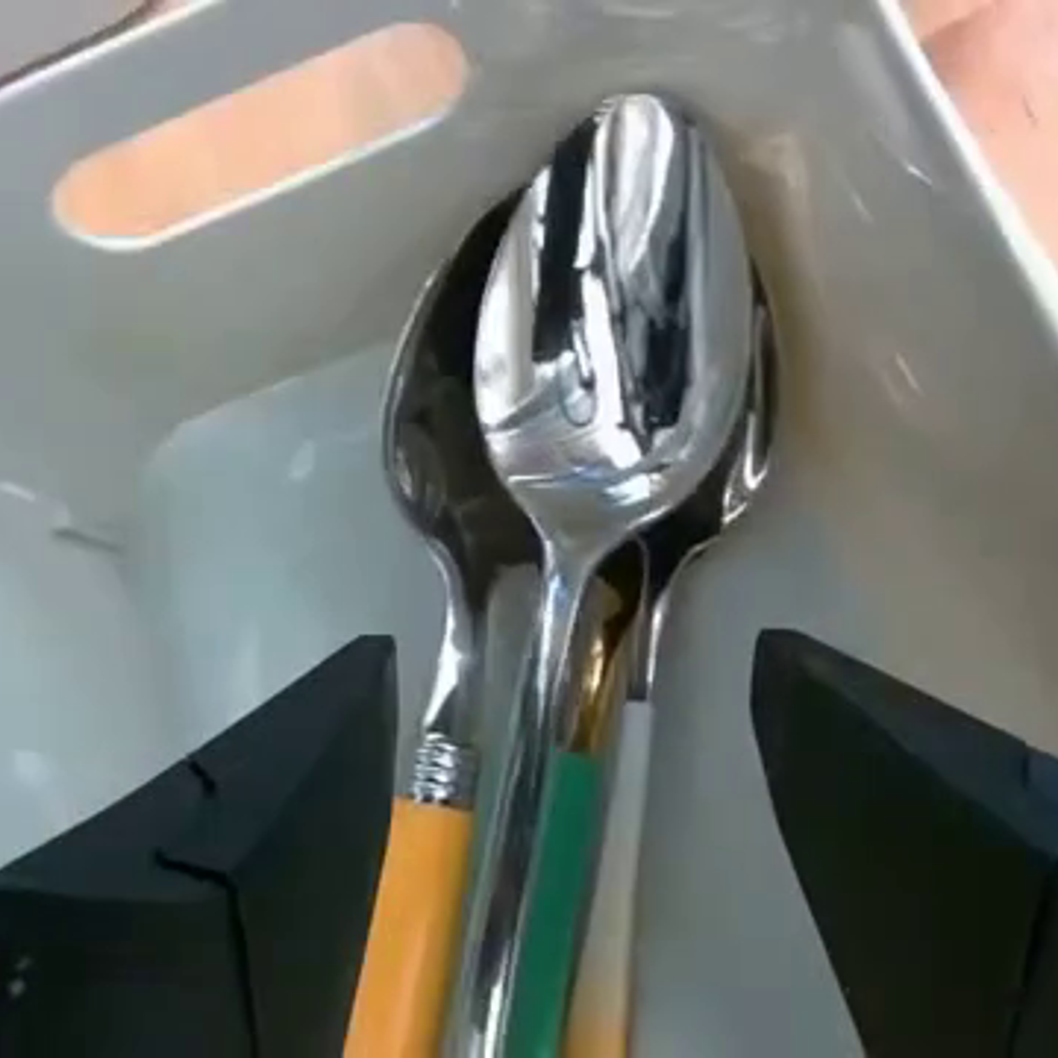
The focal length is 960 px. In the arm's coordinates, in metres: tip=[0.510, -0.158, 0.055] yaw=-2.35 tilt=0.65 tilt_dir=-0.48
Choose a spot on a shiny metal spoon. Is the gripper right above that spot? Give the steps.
Shiny metal spoon: at (615, 298)
Going straight down, the gripper lands at: (622, 704)
Error right in the image ≈ 0.004 m
Error up in the image ≈ 0.053 m
Image right, in the arm's axes = (cos(yaw), sin(yaw)) = (cos(-2.35), sin(-2.35)) = (-0.703, -0.711)
Image up, in the arm's axes = (-sin(yaw), cos(yaw)) = (0.711, -0.703)
Move = error right × image right + error up × image up = 0.004 × (-0.703, -0.711) + 0.053 × (0.711, -0.703) = (0.035, -0.040) m
Target = tip + move = (0.510, -0.158) + (0.035, -0.040) = (0.545, -0.198) m
Distance to move = √(0.035² + (-0.040)²) = 0.053 m
Lined up (within 0.02 m)? 0.053 ≥ 0.02, so no
